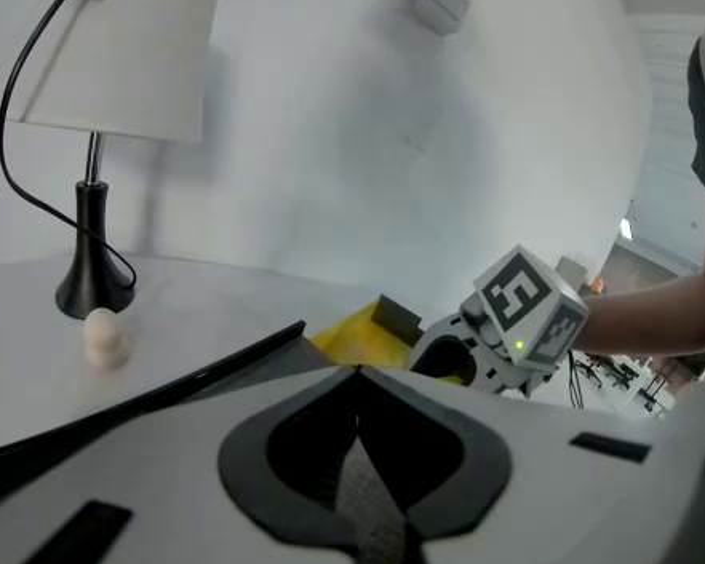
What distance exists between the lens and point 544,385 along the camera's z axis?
41.9 cm

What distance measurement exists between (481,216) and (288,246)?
19.07 inches

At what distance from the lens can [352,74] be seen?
0.307 m

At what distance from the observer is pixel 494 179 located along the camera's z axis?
0.519 meters

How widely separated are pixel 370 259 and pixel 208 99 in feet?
1.350

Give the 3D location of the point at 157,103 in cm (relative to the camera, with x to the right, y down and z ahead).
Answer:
(-14.2, -12.3, 11.5)

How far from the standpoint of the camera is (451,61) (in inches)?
13.16

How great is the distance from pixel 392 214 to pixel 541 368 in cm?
37.7

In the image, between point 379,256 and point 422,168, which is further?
point 379,256

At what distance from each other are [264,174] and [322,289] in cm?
23.1

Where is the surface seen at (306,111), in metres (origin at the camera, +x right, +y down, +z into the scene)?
(-0.075, -0.267, 0.319)

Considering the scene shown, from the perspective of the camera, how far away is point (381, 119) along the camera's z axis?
14.26 inches

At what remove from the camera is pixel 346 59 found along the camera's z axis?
0.954 ft

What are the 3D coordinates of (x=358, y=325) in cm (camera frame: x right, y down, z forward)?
(1.0, 6.8, 37.7)

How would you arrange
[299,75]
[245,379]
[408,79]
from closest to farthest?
1. [245,379]
2. [299,75]
3. [408,79]

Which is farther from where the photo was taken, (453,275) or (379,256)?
(453,275)

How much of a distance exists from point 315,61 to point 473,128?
359 mm

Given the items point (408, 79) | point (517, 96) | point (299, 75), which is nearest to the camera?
point (299, 75)

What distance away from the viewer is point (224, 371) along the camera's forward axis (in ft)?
0.515

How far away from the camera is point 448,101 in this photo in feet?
1.241

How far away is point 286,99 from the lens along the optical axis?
30.1cm

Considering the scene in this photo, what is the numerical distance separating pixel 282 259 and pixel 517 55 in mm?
726

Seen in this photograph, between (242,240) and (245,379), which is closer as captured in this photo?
(245,379)
